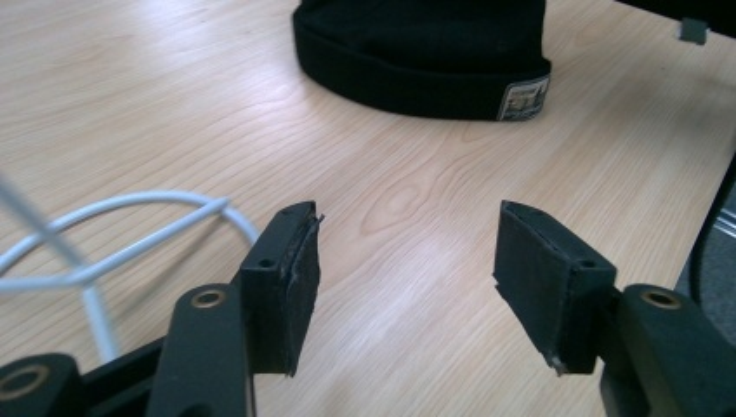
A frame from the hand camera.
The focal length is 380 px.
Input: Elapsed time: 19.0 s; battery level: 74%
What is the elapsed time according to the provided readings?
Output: The elapsed time is 19.0 s.
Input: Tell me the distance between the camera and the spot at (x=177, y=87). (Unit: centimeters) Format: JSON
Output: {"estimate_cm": 27.1}
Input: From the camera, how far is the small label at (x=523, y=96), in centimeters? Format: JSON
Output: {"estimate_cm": 24.7}
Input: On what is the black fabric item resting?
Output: The black fabric item is resting on the table.
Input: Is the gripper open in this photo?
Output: Yes, it is open.
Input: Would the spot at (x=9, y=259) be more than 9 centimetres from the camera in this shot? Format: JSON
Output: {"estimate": true}
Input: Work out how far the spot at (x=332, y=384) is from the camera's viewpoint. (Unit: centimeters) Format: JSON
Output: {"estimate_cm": 15.1}
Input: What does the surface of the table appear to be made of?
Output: Wood or wood laminate
